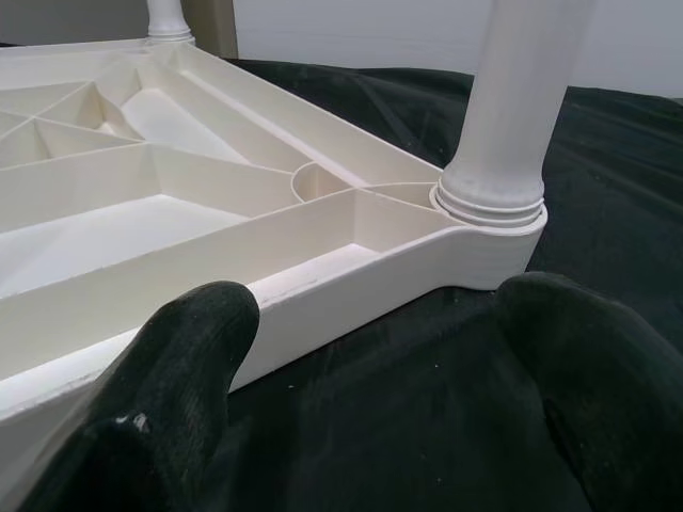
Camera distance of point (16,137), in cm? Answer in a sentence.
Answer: The range from the camera to point (16,137) is 25.5 cm.
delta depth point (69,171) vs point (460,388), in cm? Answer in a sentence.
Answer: The additional distance from the camera to point (69,171), beyond point (460,388), is 7.6 cm.
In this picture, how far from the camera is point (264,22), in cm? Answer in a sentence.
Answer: Point (264,22) is at a depth of 52.4 cm.
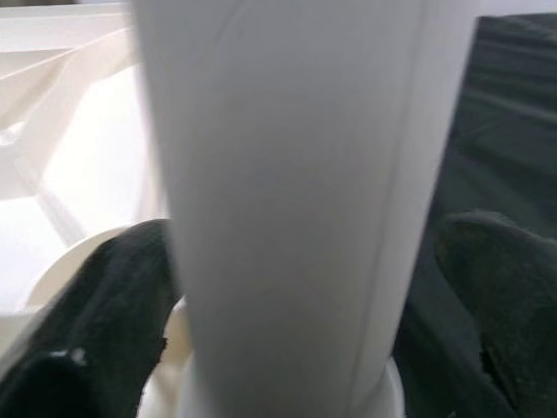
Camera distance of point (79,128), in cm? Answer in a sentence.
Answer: The range from the camera to point (79,128) is 27.5 cm.
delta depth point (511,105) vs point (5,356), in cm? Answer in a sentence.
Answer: The additional distance from the camera to point (511,105), beyond point (5,356), is 23.7 cm.
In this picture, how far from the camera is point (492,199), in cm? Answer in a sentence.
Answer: Point (492,199) is at a depth of 20.2 cm.
